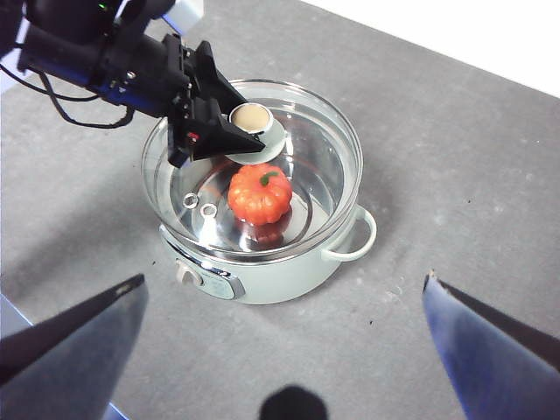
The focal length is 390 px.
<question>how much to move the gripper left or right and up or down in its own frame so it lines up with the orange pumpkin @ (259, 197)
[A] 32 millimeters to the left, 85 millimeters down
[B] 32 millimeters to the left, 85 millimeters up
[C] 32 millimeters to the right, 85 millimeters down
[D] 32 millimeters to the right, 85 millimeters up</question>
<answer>A</answer>
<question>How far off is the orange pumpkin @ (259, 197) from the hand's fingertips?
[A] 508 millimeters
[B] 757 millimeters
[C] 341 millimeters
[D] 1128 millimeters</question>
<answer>C</answer>
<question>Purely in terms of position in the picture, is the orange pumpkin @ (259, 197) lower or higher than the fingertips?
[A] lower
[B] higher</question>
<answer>B</answer>
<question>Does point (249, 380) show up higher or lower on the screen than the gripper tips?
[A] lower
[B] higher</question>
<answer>A</answer>
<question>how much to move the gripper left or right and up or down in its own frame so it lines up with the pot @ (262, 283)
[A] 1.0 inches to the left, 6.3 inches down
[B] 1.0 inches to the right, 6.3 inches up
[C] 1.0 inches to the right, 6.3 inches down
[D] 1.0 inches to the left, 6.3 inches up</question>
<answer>A</answer>
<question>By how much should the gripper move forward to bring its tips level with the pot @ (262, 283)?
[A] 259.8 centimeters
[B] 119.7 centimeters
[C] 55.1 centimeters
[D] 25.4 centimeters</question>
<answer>D</answer>
